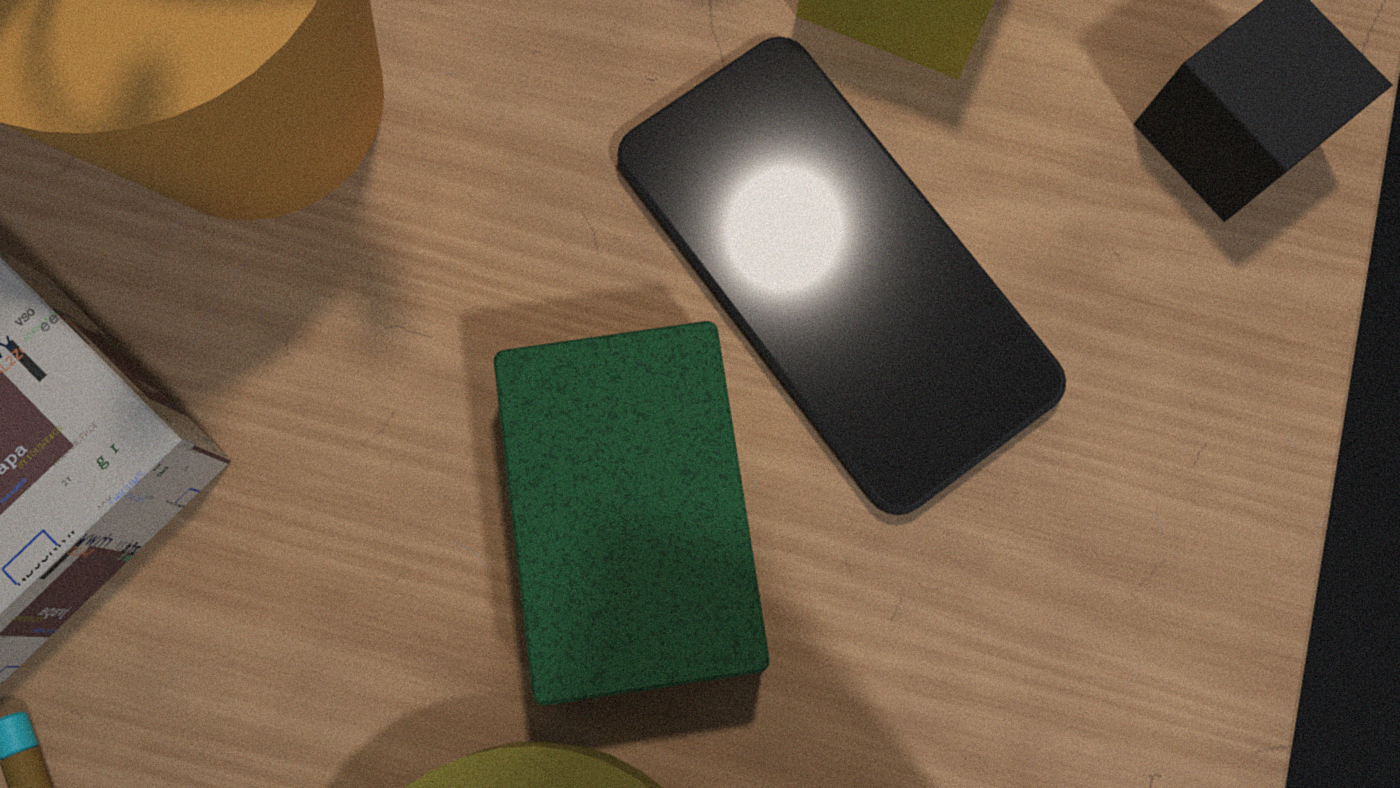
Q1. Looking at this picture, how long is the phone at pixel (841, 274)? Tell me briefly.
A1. Measured along its longest side, the phone at pixel (841, 274) is about 14.5 centimetres.

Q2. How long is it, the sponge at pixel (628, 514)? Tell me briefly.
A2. The estimated length of the sponge at pixel (628, 514) is 9.7 centimetres.

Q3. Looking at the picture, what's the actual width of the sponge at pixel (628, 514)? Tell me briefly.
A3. A gripper closing on the sponge at pixel (628, 514) needs an opening of about 6.3 centimetres.

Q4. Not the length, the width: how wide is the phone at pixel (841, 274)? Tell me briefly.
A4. A gripper closing on the phone at pixel (841, 274) needs an opening of about 7.1 centimetres.

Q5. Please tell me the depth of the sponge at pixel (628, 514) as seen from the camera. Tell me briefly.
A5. The range from the camera to the sponge at pixel (628, 514) is 33.7 centimetres.

